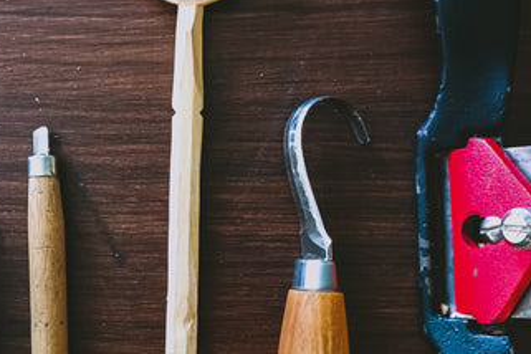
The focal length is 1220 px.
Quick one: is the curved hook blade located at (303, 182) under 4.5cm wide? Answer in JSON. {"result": true}
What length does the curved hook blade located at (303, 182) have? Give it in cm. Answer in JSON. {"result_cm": 5.2}
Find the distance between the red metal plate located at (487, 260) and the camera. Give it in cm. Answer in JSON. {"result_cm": 37.5}
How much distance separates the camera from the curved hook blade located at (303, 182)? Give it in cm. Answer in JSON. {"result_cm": 39.1}
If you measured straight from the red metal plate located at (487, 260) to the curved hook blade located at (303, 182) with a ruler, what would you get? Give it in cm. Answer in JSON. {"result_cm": 6.2}
